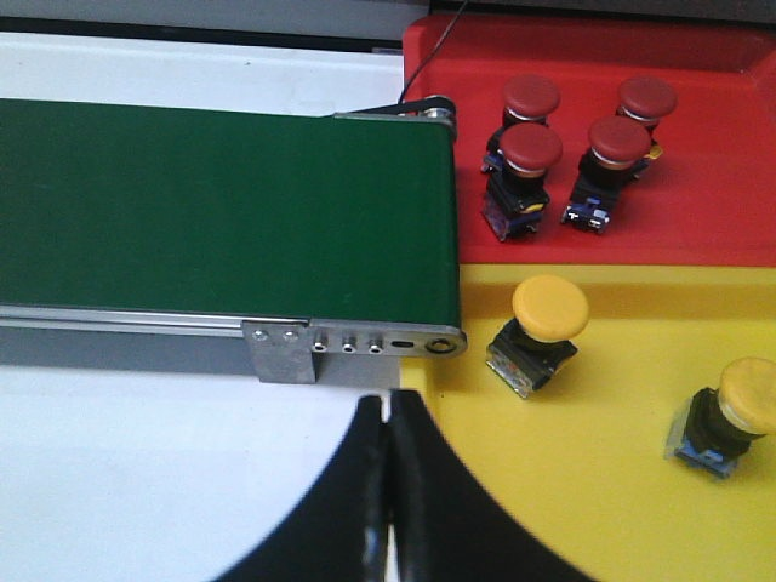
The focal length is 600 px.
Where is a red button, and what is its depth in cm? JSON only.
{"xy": [531, 96], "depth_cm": 38.8}
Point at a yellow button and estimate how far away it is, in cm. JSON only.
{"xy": [551, 308], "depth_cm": 29.5}
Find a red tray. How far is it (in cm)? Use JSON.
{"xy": [701, 209], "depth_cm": 43.9}
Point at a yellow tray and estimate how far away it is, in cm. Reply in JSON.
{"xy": [570, 457], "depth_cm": 33.0}
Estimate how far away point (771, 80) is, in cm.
50.6
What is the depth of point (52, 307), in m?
0.30
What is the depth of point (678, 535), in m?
0.31
